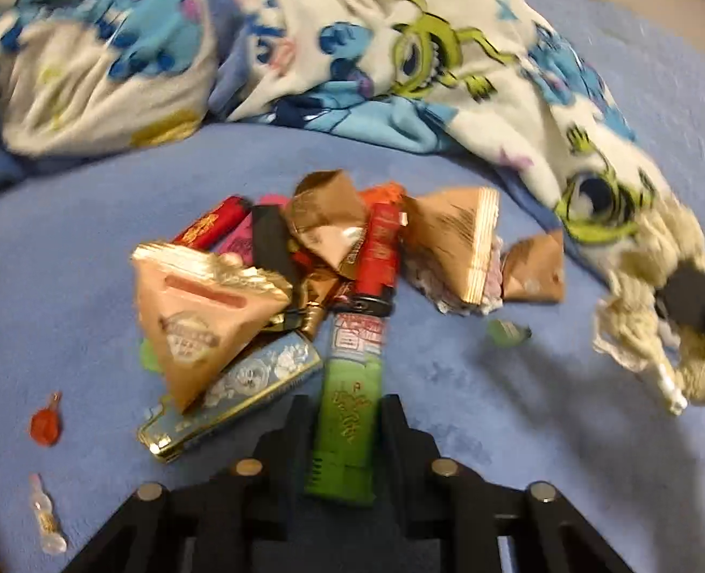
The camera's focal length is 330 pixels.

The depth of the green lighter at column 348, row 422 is 10.8 centimeters.
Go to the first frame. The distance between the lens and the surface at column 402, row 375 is 13.8 centimeters.
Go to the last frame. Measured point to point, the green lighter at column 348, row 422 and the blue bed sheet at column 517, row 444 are 7.9 centimeters apart.
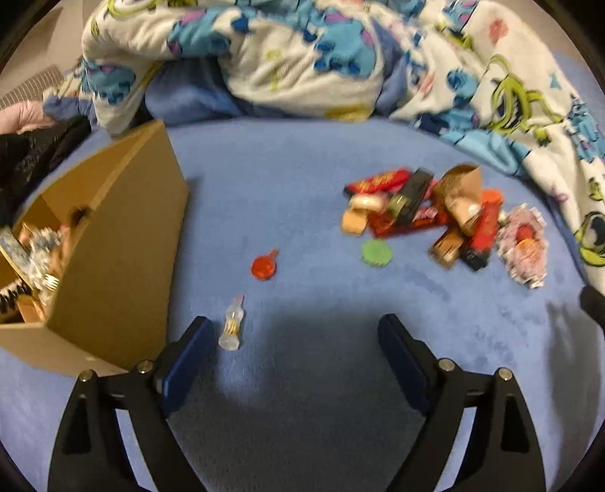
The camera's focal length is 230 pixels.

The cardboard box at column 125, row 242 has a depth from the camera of 9.2 centimeters.
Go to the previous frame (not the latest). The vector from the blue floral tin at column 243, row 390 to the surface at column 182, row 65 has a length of 29.7 centimeters.
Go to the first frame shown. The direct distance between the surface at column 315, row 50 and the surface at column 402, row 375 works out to 35.0 centimeters.
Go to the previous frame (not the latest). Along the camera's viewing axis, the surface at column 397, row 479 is 7.4 centimeters out.
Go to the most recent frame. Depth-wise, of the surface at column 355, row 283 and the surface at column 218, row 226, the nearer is the surface at column 355, row 283.
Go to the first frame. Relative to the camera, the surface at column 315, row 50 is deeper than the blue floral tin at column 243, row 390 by 18.8 centimeters.
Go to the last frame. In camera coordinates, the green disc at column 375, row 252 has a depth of 14.5 centimeters.
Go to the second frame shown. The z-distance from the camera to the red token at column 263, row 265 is 13.9 centimeters.
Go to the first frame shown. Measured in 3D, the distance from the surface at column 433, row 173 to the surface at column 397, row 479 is 26.3 centimeters.
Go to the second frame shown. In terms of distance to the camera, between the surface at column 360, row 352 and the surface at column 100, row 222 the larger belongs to the surface at column 360, row 352.
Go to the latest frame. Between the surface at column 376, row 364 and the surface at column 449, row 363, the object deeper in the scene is the surface at column 376, row 364.
